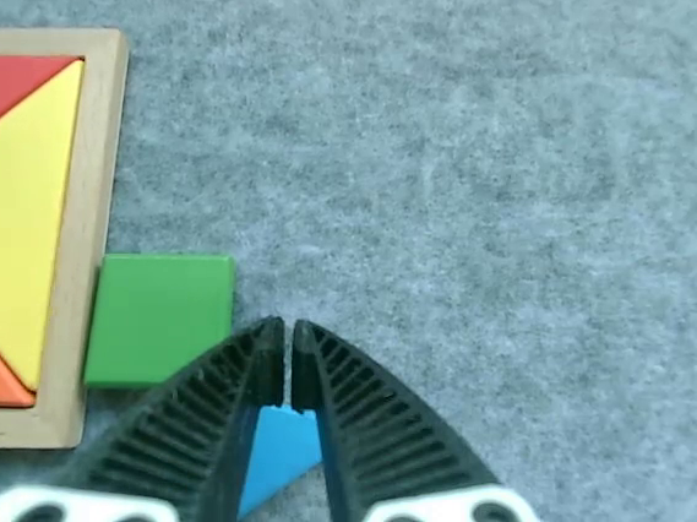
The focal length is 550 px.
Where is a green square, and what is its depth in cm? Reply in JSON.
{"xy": [159, 317], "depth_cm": 14.4}
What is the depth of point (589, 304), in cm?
15.4
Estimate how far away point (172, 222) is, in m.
0.162
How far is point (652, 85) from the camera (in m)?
0.175
